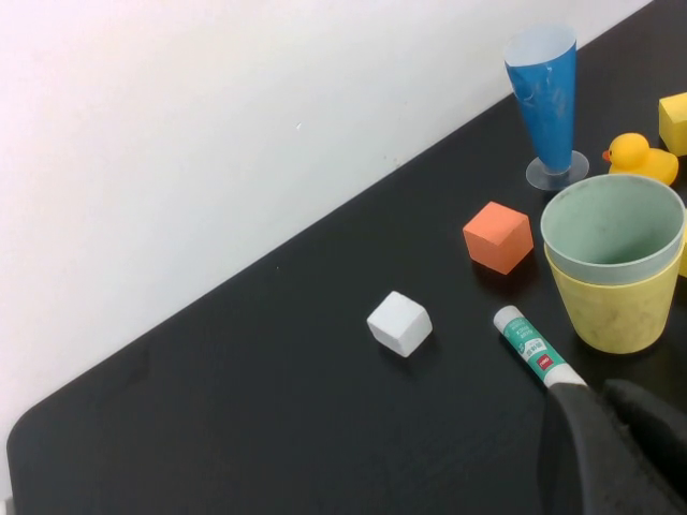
| point <120, 495> depth | 496 millimeters |
| depth reading for point <160, 253> | 586 millimeters |
| camera-to-point <308, 217> distance | 651 millimeters |
| 3D distance between point <480, 182> and point <308, 217> | 170 millimeters |
